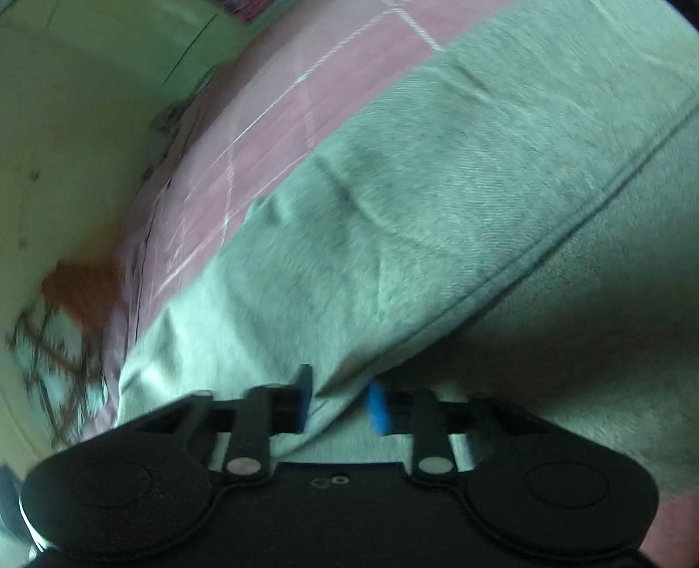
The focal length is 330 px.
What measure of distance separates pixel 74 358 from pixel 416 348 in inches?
32.04

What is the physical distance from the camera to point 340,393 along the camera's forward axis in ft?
0.494

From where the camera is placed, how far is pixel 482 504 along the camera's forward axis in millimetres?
45

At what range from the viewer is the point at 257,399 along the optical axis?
89mm

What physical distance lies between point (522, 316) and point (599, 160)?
0.305ft

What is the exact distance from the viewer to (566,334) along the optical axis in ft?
0.346

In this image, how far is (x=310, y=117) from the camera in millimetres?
335

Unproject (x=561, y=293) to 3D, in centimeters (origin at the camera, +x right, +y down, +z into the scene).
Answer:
(8.7, -0.3, 11.0)

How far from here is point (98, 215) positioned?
92.3 cm

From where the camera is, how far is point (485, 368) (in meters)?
0.125

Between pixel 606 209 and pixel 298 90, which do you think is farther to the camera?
pixel 298 90

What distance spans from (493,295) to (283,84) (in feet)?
1.668

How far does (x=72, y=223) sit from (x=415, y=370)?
125.4cm

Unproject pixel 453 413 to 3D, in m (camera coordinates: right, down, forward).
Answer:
(0.031, 0.033, 0.086)

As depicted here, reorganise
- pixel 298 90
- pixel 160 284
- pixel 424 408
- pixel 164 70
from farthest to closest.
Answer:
pixel 164 70 → pixel 160 284 → pixel 298 90 → pixel 424 408

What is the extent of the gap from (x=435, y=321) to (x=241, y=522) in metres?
0.112

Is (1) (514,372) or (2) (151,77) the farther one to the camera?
(2) (151,77)

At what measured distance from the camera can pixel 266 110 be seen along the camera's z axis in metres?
0.450

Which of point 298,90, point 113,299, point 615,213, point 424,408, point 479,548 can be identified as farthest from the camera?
point 113,299

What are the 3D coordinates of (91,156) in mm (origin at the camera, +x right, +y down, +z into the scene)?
(-1038, -587, 927)

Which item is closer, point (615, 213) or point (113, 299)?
point (615, 213)

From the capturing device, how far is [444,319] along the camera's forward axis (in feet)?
0.442

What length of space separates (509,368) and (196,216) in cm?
52.0
